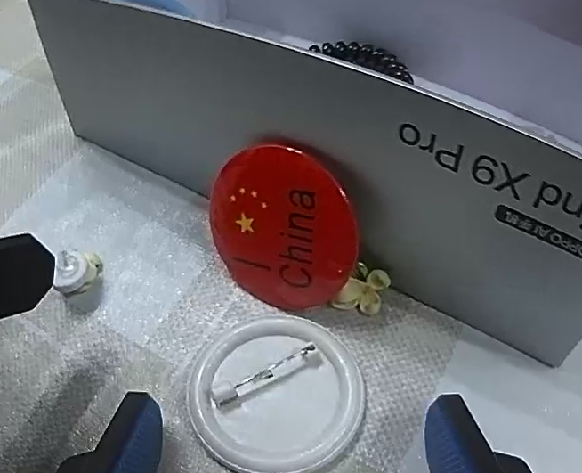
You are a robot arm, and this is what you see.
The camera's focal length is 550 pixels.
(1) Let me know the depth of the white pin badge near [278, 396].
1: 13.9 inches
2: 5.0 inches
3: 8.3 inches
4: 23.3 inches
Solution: 2
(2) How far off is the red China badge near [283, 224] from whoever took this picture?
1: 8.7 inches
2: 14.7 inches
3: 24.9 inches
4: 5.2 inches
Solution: 4
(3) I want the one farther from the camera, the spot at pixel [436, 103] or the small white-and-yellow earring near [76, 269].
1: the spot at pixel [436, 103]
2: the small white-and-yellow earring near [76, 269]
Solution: 2
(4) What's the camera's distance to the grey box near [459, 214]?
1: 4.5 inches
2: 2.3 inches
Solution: 1
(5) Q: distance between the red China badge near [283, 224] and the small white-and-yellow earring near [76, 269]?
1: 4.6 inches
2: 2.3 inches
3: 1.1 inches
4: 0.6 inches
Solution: 2
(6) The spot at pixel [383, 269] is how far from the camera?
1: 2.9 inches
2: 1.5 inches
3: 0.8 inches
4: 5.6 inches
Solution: 4
